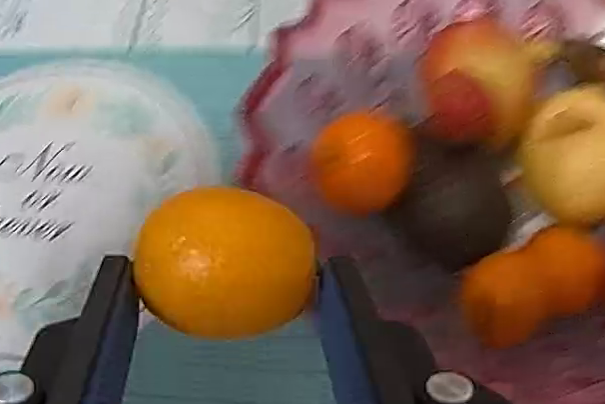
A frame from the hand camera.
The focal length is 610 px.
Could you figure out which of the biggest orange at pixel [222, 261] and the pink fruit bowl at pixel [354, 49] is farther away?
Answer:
The pink fruit bowl.
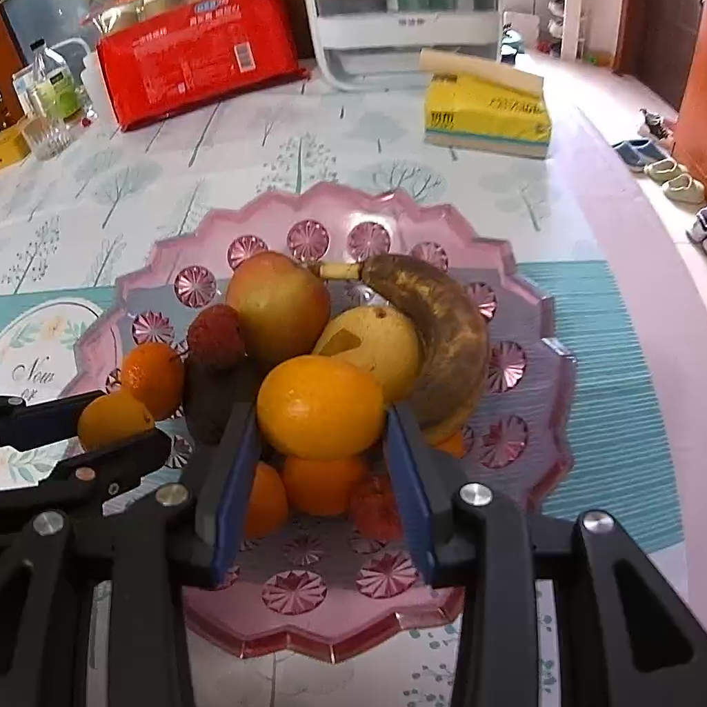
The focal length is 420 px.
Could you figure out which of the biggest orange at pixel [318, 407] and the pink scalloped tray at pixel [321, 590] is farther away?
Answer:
The pink scalloped tray.
